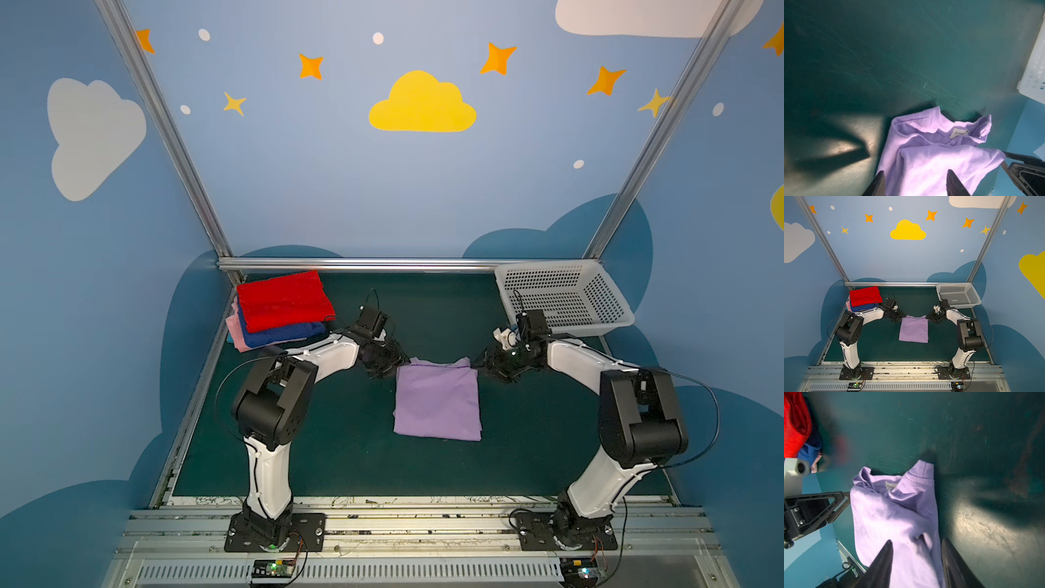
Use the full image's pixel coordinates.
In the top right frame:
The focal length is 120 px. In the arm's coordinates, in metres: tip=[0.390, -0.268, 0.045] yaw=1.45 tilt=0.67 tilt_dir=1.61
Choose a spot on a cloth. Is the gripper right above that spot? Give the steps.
Cloth: at (932, 164)
Going straight down, the gripper lands at: (907, 162)
Offset right in the image ~ 0.027 m
Offset up in the image ~ -0.017 m
Image right, in the arm's axes = (cos(yaw), sin(yaw)) = (cos(1.45), sin(1.45)) = (0.121, 0.993)
Image up, in the arm's axes = (-sin(yaw), cos(yaw)) = (-0.993, 0.121)
Move = offset right * image right + offset up * image up = 0.027 * (0.121, 0.993) + (-0.017) * (-0.993, 0.121) = (0.020, 0.025) m
New position = tip + move = (0.390, -0.268) + (0.020, 0.025) = (0.410, -0.243) m
Distance to move = sqrt(0.020**2 + 0.025**2) = 0.032 m
Lined up (within 0.02 m)? 0.032 >= 0.02, so no
